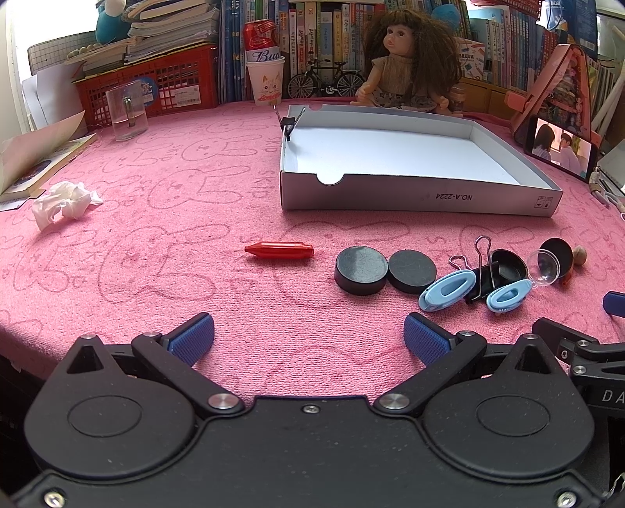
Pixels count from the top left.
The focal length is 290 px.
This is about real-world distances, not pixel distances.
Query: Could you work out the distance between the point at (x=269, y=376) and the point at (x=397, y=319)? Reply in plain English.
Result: The segment joining the point at (x=269, y=376) and the point at (x=397, y=319) has a length of 0.079 meters.
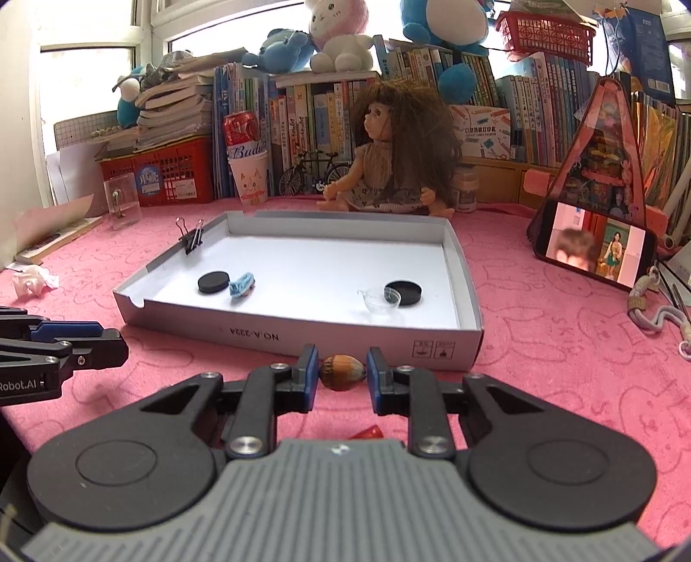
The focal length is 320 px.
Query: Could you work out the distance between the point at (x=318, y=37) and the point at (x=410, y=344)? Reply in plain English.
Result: The segment joining the point at (x=318, y=37) and the point at (x=410, y=344) has a length of 0.696 meters.
